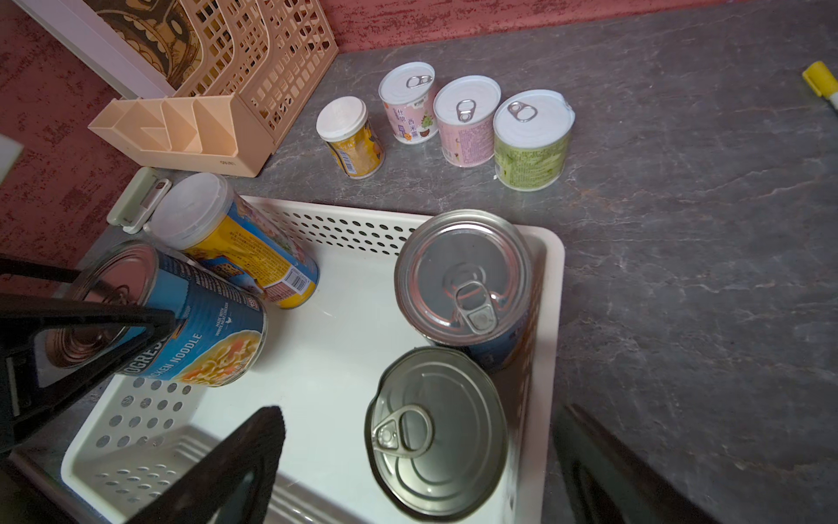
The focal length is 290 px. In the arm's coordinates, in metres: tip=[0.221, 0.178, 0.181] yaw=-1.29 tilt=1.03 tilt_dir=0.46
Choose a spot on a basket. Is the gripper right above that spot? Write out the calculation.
Basket: pixel (155, 424)
Spot straight below the gripper: (451, 433)
Error right in the picture ≈ -0.295 m
Error up in the picture ≈ 0.009 m
Picture right, in the arm's axes = (cos(yaw), sin(yaw)) = (cos(-1.29), sin(-1.29)) = (0.277, -0.961)
Picture up, in the arm's axes = (-sin(yaw), cos(yaw)) = (0.961, 0.277)
Move = error right · picture right + error up · picture up = -0.295 · (0.277, -0.961) + 0.009 · (0.961, 0.277) = (-0.073, 0.286) m
Goal = tip + move = (0.221, 0.178) + (-0.073, 0.286) = (0.148, 0.464) m
Distance to move = √((-0.073)² + 0.286²) = 0.295 m
Lined up (within 0.02 m)? 0.295 ≥ 0.02, so no
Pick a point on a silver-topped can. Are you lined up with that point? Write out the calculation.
Silver-topped can: pixel (464, 264)
Spot straight below the gripper: (451, 433)
Error right in the picture ≈ 0.014 m
Error up in the picture ≈ 0.087 m
Picture right, in the arm's axes = (cos(yaw), sin(yaw)) = (cos(-1.29), sin(-1.29)) = (0.277, -0.961)
Picture up, in the arm's axes = (-sin(yaw), cos(yaw)) = (0.961, 0.277)
Move = error right · picture right + error up · picture up = 0.014 · (0.277, -0.961) + 0.087 · (0.961, 0.277) = (0.087, 0.011) m
Goal = tip + move = (0.221, 0.178) + (0.087, 0.011) = (0.308, 0.189) m
Distance to move = √(0.087² + 0.011²) = 0.088 m
Lined up (within 0.02 m)? 0.088 ≥ 0.02, so no
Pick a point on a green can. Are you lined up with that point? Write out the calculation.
Green can: pixel (534, 118)
Spot straight below the gripper: (451, 433)
Error right in the picture ≈ 0.090 m
Error up in the picture ≈ 0.256 m
Picture right, in the arm's axes = (cos(yaw), sin(yaw)) = (cos(-1.29), sin(-1.29)) = (0.277, -0.961)
Picture up, in the arm's axes = (-sin(yaw), cos(yaw)) = (0.961, 0.277)
Move = error right · picture right + error up · picture up = 0.090 · (0.277, -0.961) + 0.256 · (0.961, 0.277) = (0.271, -0.016) m
Goal = tip + move = (0.221, 0.178) + (0.271, -0.016) = (0.492, 0.162) m
Distance to move = √(0.271² + (-0.016)²) = 0.271 m
Lined up (within 0.02 m)? 0.271 ≥ 0.02, so no
